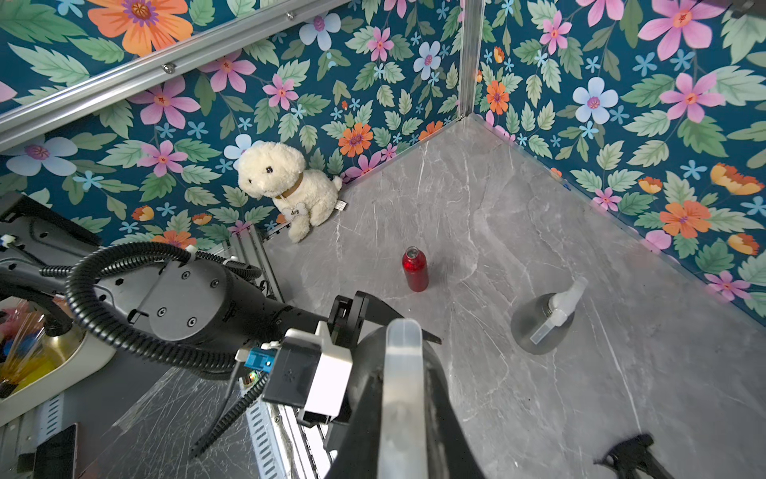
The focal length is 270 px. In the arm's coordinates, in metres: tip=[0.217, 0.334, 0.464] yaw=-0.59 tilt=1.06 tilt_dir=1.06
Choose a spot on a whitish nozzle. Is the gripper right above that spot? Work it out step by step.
Whitish nozzle: pixel (401, 374)
Spot straight below the gripper: (397, 387)
Gap right in the picture ≈ 0.004 m
Gap up in the picture ≈ 0.001 m
Picture right, in the arm's axes = (cos(yaw), sin(yaw)) = (cos(-0.59), sin(-0.59)) = (0.831, -0.556)
Picture up, in the arm's axes = (-sin(yaw), cos(yaw)) = (0.556, 0.831)
Move = gap right · picture right + gap up · picture up = 0.004 · (0.831, -0.556) + 0.001 · (0.556, 0.831) = (0.004, -0.001) m
Goal = tip + move = (0.217, 0.334) + (0.004, -0.001) = (0.221, 0.333) m
Length of the move = √(0.004² + (-0.001)²) = 0.004 m
Lined up (within 0.02 m)? 0.004 < 0.02, so yes
